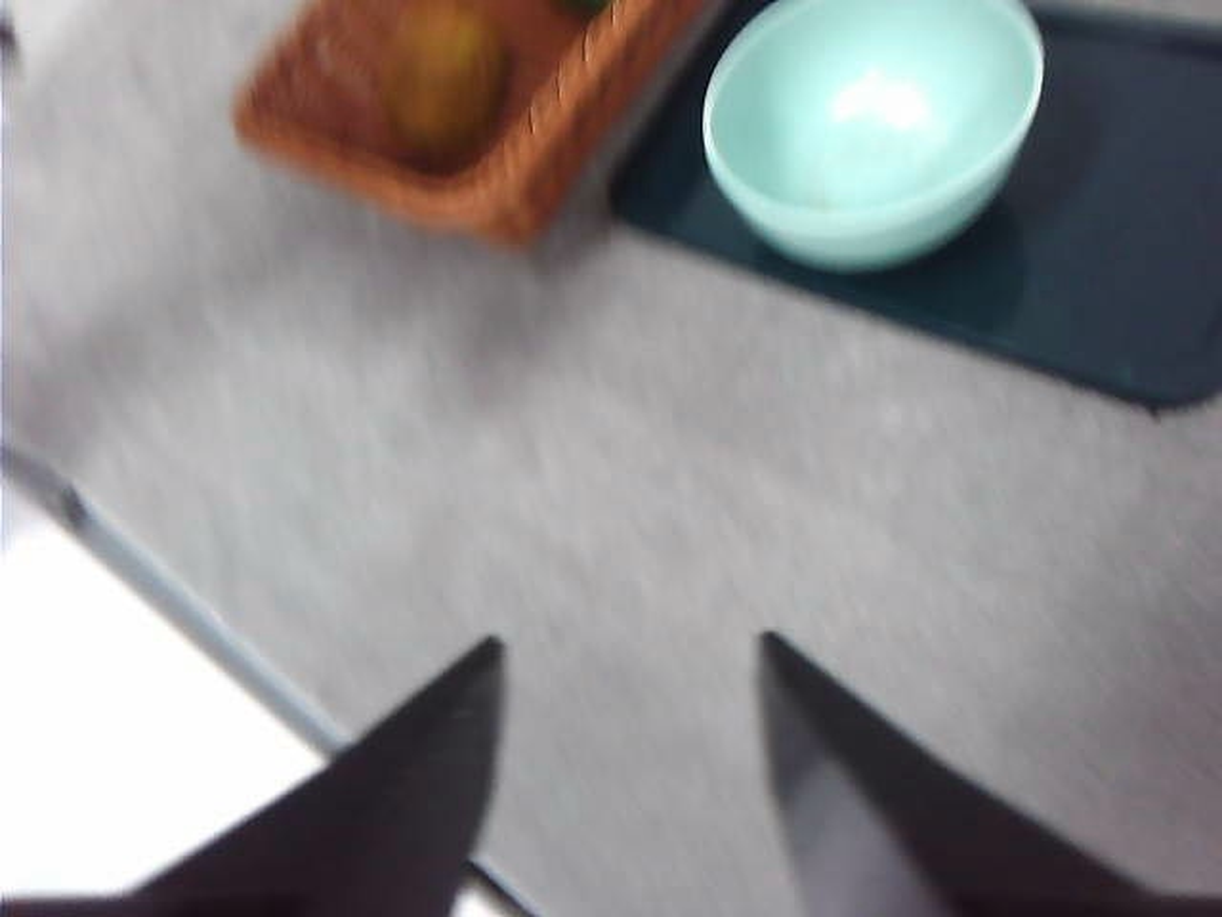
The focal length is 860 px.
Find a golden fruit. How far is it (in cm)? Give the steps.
Location: (443, 71)
Edges: (385, 67), (501, 100)
Apparent size = √((501 - 385)² + (100 - 67)²) = 121 px
Actual size ≈ 5.7 cm
Depth = focal length × actual size / apparent size = 860 × 5.7 / 121 = 40.5 cm
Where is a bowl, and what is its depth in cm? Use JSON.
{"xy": [871, 121], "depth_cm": 37.0}
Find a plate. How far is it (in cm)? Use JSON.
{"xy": [1117, 247], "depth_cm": 32.0}
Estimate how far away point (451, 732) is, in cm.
9.4
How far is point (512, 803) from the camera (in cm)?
31.4
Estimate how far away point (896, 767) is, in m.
0.084
